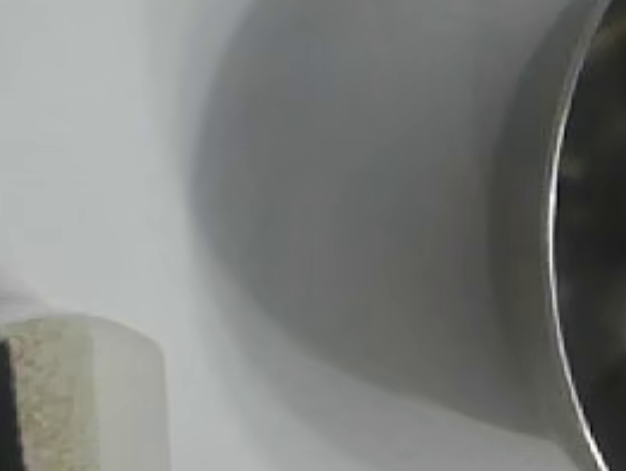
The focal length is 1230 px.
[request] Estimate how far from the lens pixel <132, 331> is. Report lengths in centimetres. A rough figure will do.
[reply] Approximately 34 centimetres
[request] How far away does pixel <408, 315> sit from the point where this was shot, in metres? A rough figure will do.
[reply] Approximately 0.38 metres
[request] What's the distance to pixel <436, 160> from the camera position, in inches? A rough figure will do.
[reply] Approximately 15 inches
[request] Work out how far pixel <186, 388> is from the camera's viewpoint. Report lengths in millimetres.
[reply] Approximately 354 millimetres
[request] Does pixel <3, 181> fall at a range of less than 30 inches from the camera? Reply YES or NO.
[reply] YES
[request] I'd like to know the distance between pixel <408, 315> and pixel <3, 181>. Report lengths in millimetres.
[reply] Approximately 124 millimetres
